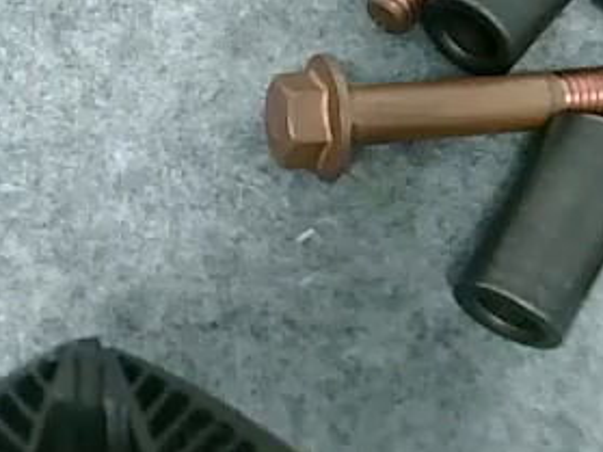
The camera sees the point at (253, 206) at a depth of 0.16 m.
The point at (299, 386) is at a depth of 0.16 m.
From where the picture was taken, the point at (44, 171) is about 0.16 m away.
